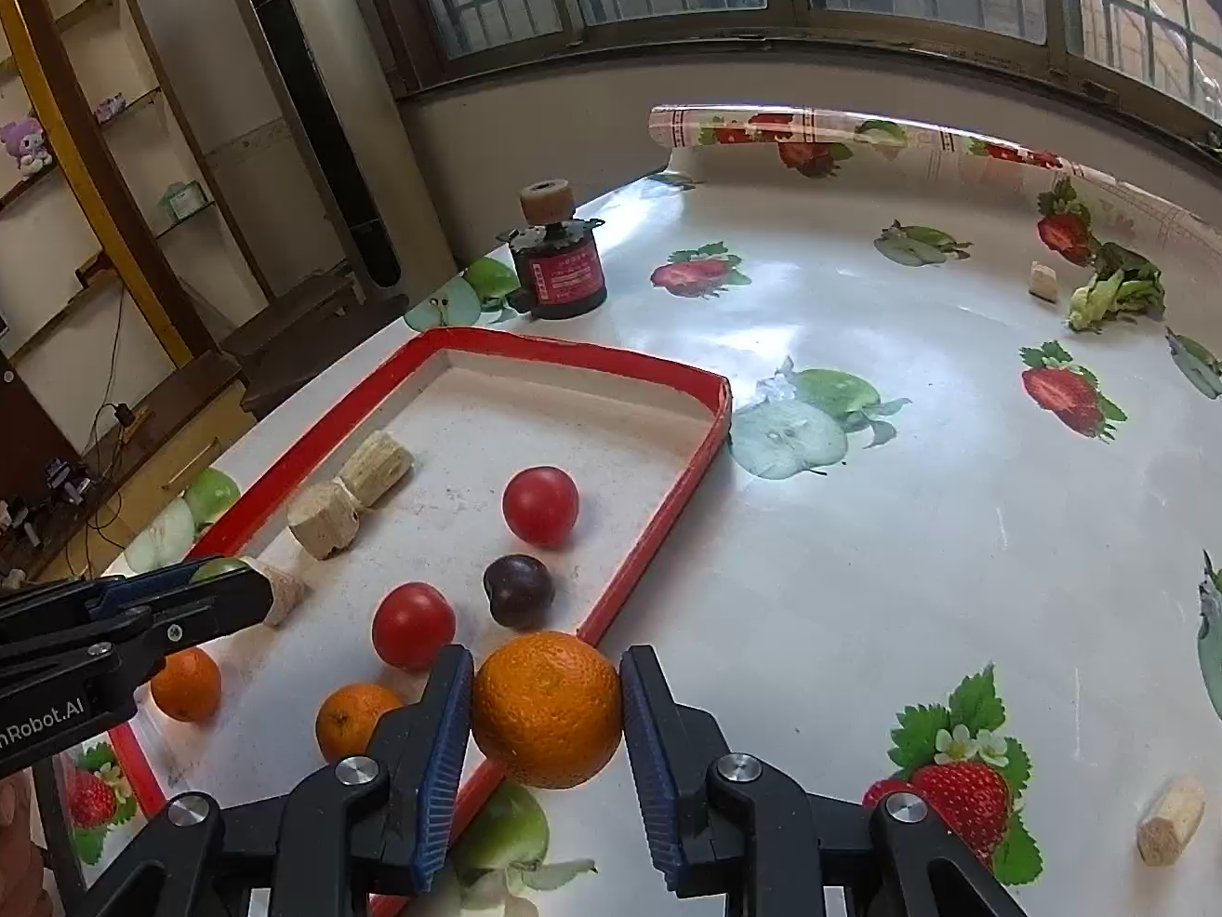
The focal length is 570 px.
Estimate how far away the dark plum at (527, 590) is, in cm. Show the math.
Physical size: about 2.5 cm
Endpoints: (488, 600), (554, 584)
Size in pixels = sqrt((554 - 488)^2 + (600 - 584)^2) = 68 px
Depth = focal length * physical size / size in pixels = 570 * 2.5 / 68 = 21.0 cm
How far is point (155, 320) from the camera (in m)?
1.58
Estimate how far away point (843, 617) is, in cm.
18.9
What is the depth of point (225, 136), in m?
1.49
